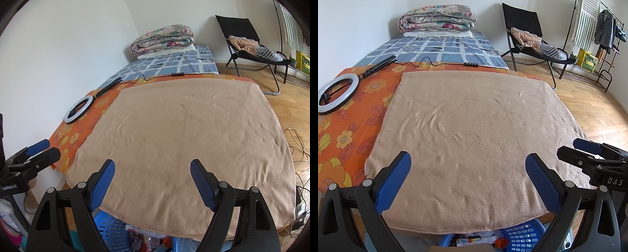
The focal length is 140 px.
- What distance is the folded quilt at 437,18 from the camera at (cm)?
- 96.2 cm
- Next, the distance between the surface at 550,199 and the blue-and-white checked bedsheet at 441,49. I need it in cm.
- 96.3 cm
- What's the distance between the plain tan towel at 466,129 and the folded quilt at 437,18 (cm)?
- 117.9 cm
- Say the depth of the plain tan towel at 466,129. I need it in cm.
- 34.6 cm
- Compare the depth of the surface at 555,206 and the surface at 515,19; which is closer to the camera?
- The surface at 555,206
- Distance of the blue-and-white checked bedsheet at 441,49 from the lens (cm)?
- 81.9 cm
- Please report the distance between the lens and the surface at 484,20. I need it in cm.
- 140.3 cm
